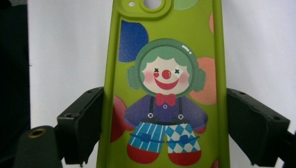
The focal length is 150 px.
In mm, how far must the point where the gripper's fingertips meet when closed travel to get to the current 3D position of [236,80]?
111

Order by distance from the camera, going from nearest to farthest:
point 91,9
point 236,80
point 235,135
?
point 235,135 < point 236,80 < point 91,9

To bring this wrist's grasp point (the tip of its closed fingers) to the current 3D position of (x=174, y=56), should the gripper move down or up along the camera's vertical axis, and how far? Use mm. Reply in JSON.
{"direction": "up", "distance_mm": 22}

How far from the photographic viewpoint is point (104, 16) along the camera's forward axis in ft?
0.63

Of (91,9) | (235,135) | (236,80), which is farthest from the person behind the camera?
(91,9)

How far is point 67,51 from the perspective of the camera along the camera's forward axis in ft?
0.59

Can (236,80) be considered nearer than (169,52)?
No

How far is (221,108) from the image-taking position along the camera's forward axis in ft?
0.26

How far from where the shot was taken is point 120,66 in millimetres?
88

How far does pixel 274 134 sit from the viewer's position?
0.06 meters

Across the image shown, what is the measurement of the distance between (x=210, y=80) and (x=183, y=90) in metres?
0.02

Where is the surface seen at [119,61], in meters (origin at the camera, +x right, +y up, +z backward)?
(-0.016, 0.013, -0.088)

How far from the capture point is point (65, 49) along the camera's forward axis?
0.591 ft

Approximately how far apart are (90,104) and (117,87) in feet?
0.06

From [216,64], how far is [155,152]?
0.190 feet

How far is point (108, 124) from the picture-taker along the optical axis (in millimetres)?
82

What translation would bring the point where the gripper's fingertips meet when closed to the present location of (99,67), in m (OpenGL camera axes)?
(-0.064, 0.025, -0.062)

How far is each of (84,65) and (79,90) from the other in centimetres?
3.0

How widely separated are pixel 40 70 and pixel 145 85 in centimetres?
15.1

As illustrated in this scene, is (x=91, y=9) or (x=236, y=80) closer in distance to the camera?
(x=236, y=80)

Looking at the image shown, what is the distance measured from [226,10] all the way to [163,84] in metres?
0.18

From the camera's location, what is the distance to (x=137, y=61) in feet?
0.29

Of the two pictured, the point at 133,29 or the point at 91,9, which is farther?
the point at 91,9

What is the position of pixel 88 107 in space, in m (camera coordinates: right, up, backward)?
(-0.026, -0.010, -0.068)

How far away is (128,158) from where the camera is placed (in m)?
0.08

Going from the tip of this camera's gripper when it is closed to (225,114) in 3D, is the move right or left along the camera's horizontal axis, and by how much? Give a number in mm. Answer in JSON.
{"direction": "right", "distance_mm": 32}

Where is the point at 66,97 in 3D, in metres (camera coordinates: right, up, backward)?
(-0.089, -0.015, -0.165)
